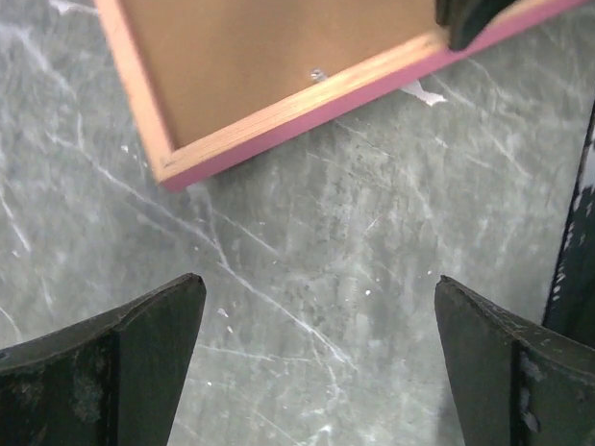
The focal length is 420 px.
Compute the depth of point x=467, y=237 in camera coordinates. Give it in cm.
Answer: 27.9 cm.
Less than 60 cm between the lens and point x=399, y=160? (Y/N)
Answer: Y.
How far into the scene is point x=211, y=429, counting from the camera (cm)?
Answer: 28.4 cm.
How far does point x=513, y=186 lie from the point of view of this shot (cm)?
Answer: 27.9 cm.
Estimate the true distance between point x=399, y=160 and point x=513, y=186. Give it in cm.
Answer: 8.2 cm.
